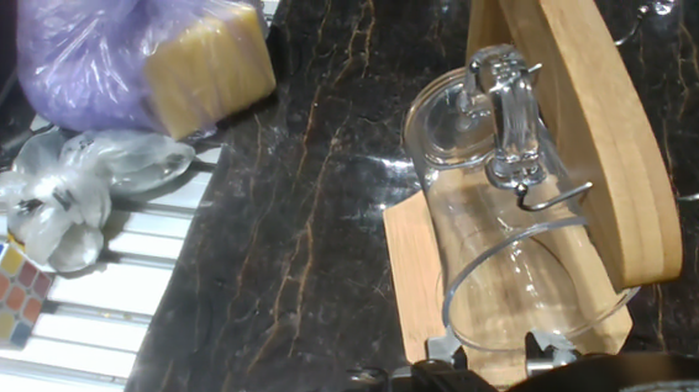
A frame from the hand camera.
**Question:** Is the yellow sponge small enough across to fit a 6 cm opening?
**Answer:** no

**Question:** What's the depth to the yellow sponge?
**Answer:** I'd say 42.1 cm.

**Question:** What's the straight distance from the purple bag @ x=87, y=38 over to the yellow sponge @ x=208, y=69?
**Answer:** About 8.2 cm.

